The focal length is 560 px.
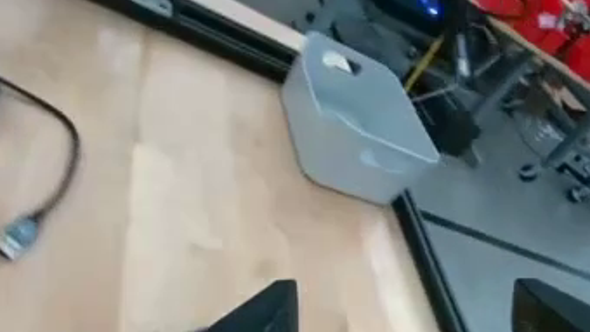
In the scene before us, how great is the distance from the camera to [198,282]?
410mm

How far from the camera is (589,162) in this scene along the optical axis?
3.97 meters

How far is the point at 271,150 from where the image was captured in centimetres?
59.6

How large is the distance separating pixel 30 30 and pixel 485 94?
324.8cm

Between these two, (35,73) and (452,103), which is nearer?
(35,73)

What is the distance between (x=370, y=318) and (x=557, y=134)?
167.81 inches

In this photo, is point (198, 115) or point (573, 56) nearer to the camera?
point (198, 115)

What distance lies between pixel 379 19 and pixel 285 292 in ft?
11.78

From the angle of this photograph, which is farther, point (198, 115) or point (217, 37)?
point (217, 37)

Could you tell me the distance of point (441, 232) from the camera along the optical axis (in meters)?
2.51

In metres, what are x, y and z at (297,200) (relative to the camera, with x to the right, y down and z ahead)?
(0.004, 0.035, 0.554)

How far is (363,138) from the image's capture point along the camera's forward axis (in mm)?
542

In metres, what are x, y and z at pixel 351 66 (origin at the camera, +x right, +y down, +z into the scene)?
(0.072, -0.123, 0.711)

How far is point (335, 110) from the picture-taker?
28.80 inches

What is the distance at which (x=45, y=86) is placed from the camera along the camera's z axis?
483 mm

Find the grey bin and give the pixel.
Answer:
(351, 124)

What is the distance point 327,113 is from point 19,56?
27.3cm

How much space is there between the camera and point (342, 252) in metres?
0.53
